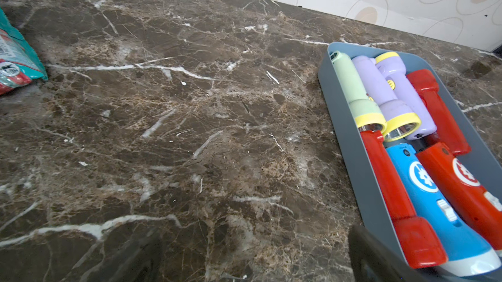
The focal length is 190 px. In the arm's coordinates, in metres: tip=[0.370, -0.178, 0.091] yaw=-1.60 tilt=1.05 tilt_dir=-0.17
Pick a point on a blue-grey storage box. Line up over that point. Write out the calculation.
Blue-grey storage box: pixel (479, 161)
Where the gripper would land: (232, 245)
Offset right in the image ≈ 0.303 m
Offset up in the image ≈ 0.088 m
Image right, in the arm's axes = (cos(yaw), sin(yaw)) = (cos(-1.60), sin(-1.60)) = (-0.029, -1.000)
Image up, in the arm's axes = (-sin(yaw), cos(yaw)) = (1.000, -0.029)
Move = offset right × image right + offset up × image up = 0.303 × (-0.029, -1.000) + 0.088 × (1.000, -0.029) = (0.079, -0.306) m
Target = tip + move = (0.370, -0.178) + (0.079, -0.306) = (0.449, -0.484) m
Length of the move = √(0.079² + (-0.306)²) = 0.316 m
Lined up already (within 0.02 m)? 0.316 ≥ 0.02, so no
